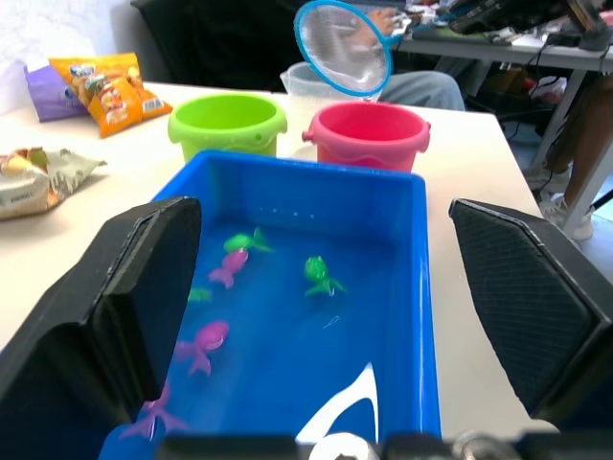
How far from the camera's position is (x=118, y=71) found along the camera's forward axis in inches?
22.90

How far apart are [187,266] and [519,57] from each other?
1307 millimetres

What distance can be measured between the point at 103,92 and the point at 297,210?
402 mm

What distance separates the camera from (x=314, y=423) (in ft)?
0.692

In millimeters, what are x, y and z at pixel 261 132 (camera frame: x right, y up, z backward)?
(-38, 90, -350)

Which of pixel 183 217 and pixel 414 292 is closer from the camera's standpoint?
pixel 183 217

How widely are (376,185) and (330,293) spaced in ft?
0.317

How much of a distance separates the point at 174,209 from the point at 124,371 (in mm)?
32

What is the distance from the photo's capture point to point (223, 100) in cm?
42.1

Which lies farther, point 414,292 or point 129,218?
point 414,292

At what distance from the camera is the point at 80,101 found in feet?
1.864

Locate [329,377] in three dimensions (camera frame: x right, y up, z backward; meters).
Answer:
(0.016, -0.091, -0.233)

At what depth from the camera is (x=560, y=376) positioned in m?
0.062

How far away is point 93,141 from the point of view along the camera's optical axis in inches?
21.39

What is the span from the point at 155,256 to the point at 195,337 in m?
0.202

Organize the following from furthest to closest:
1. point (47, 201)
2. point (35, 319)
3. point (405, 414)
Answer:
point (47, 201) → point (405, 414) → point (35, 319)

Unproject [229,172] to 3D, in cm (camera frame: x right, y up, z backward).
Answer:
(-6.5, 5.1, -33.5)

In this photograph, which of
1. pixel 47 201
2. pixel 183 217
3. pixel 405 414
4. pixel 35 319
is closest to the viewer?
pixel 35 319

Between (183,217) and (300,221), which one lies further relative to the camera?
(300,221)

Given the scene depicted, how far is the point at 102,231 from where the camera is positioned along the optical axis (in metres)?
0.070

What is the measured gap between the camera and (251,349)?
247 mm

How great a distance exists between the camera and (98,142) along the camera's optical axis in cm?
54.1

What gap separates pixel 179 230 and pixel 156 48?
1.000m
